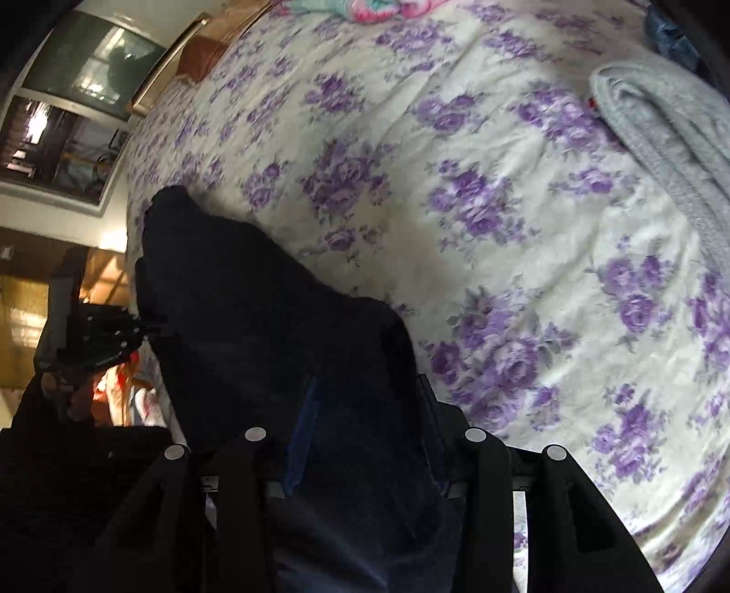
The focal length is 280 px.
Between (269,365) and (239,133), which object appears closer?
(269,365)

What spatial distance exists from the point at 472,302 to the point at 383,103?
14.3 centimetres

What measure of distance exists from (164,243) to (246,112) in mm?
160

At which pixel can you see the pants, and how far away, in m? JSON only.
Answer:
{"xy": [256, 319], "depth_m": 0.170}

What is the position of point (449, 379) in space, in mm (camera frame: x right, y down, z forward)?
(39, 33, 126)

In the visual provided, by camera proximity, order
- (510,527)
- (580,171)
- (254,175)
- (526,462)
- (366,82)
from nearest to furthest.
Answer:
(510,527), (526,462), (580,171), (366,82), (254,175)

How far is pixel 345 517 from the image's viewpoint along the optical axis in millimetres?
116

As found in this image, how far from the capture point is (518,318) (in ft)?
0.380

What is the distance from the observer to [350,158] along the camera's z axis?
0.160m

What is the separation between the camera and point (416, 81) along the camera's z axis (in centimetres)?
14.0

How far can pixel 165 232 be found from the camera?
0.211m

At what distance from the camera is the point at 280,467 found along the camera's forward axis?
0.066 m

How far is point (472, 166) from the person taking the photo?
0.128 meters

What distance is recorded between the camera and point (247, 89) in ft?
0.756

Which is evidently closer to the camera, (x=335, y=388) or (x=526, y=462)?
(x=526, y=462)

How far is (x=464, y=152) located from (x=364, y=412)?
14.8cm

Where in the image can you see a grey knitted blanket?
[661,136]

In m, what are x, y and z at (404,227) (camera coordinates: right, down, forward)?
(0.020, -0.044, 0.143)

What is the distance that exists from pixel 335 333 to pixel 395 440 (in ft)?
0.209
